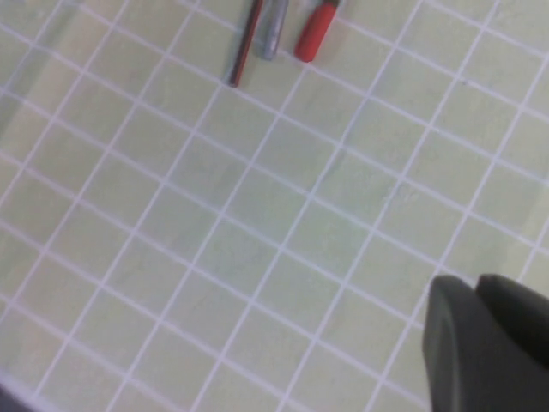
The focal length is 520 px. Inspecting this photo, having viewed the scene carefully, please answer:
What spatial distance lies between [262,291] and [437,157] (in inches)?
5.84

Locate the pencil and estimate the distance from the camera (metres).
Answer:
[247,42], 0.370 metres

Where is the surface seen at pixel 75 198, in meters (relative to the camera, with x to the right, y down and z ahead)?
(-0.135, -0.009, 0.366)

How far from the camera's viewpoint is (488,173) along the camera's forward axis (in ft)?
1.137

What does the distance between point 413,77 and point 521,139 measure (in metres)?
0.082

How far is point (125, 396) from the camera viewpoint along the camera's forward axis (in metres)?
0.339

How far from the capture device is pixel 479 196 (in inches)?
13.56

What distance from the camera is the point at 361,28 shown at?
0.370 metres

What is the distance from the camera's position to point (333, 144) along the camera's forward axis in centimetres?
35.8

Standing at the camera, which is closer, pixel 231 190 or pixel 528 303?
pixel 528 303

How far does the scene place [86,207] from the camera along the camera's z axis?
0.364 metres

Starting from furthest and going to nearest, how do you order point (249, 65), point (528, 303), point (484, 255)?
point (249, 65)
point (484, 255)
point (528, 303)

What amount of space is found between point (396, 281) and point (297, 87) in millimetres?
151

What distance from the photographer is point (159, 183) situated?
1.190 ft

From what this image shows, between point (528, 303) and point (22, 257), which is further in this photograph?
point (22, 257)

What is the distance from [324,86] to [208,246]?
139 millimetres

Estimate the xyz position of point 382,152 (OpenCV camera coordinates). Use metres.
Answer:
(0.078, -0.041, 0.355)

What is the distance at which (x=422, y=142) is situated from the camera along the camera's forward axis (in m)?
0.354
